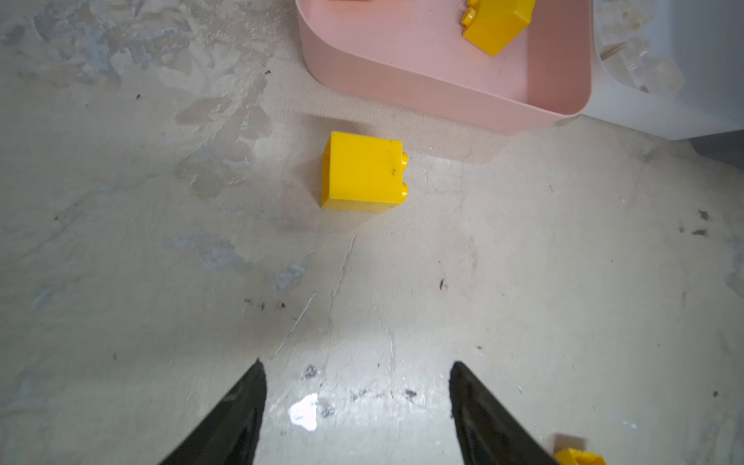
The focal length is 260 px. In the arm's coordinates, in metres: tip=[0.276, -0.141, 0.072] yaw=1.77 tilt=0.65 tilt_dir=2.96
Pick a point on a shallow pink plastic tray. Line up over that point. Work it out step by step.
Shallow pink plastic tray: pixel (388, 50)
Spot straight below the gripper: (327, 333)
Offset right in the picture ≈ 0.039 m
Offset up in the picture ≈ 0.169 m
Picture right, in the arm's axes = (cos(yaw), sin(yaw)) = (cos(1.77), sin(1.77)) = (-0.198, 0.980)
Picture up, in the arm's axes = (-sin(yaw), cos(yaw)) = (-0.980, -0.198)
Move = offset right × picture right + offset up × picture up = 0.039 × (-0.198, 0.980) + 0.169 × (-0.980, -0.198) = (-0.173, 0.005) m
Goal = tip + move = (0.276, -0.141) + (-0.173, 0.005) = (0.103, -0.136) m
Distance to move = √((-0.173)² + 0.005²) = 0.173 m
Lined up to begin with (within 0.02 m)? 0.173 ≥ 0.02, so no
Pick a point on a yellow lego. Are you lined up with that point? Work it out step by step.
Yellow lego: pixel (494, 20)
Spot straight below the gripper: (327, 333)
Offset right in the picture ≈ 0.107 m
Offset up in the picture ≈ 0.187 m
Picture right, in the arm's axes = (cos(yaw), sin(yaw)) = (cos(1.77), sin(1.77)) = (-0.198, 0.980)
Picture up, in the arm's axes = (-sin(yaw), cos(yaw)) = (-0.980, -0.198)
Move = offset right × picture right + offset up × picture up = 0.107 × (-0.198, 0.980) + 0.187 × (-0.980, -0.198) = (-0.204, 0.068) m
Goal = tip + move = (0.276, -0.141) + (-0.204, 0.068) = (0.072, -0.073) m
Distance to move = √((-0.204)² + 0.068²) = 0.215 m
Lined up (within 0.02 m)? 0.215 ≥ 0.02, so no
